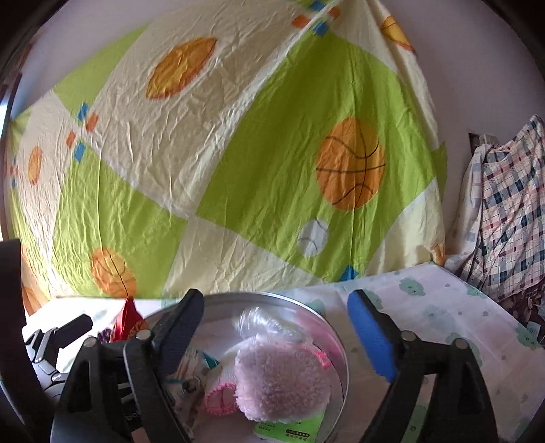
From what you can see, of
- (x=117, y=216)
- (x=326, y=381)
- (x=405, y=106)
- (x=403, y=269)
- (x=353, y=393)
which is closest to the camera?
(x=326, y=381)

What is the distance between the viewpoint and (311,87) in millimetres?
297

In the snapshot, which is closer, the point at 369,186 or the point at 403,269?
the point at 369,186

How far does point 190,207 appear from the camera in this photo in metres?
0.341

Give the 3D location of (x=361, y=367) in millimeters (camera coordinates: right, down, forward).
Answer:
(99, 153, 190)

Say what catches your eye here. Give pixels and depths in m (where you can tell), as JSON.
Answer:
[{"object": "green pack", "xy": [289, 429]}, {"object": "tin", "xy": [332, 344], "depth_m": 0.175}]

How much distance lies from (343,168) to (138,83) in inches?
16.92

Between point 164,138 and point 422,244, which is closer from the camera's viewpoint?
point 164,138

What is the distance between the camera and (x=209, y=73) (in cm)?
27.1

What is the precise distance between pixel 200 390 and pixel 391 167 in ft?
1.430

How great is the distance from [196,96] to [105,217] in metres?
0.300

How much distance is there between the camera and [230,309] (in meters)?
0.295

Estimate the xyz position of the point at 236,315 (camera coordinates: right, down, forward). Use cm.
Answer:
(-5.9, 12.1, 29.7)

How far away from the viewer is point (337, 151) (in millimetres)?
327

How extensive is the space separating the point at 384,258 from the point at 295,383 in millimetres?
336

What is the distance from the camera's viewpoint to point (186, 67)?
0.866 feet

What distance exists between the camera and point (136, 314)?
176 mm

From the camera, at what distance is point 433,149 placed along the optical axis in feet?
0.957
